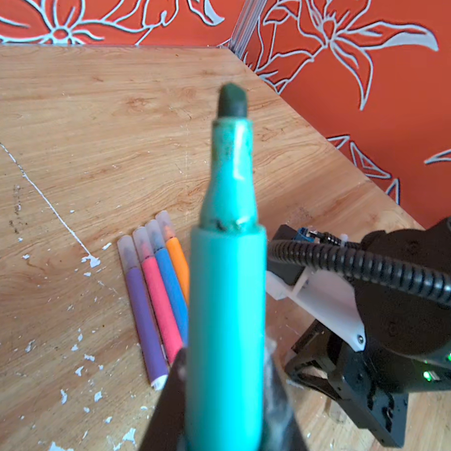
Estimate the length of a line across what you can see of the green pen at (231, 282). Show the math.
Physical size ~ 1.3 cm
Edge pixels: (190, 281), (264, 283)
Apparent size = sqrt((264 - 190)**2 + (283 - 281)**2) = 74 px
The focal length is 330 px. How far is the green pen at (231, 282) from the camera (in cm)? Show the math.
Distance from the camera = focal length * physical size / apparent size = 330 * 1.3 / 74 = 5.8 cm
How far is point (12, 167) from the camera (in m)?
0.353
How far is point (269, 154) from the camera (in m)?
0.568
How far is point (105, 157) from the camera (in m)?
0.417
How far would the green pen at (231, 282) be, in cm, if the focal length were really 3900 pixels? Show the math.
Distance from the camera = focal length * physical size / apparent size = 3900 * 1.3 / 74 = 68.5 cm
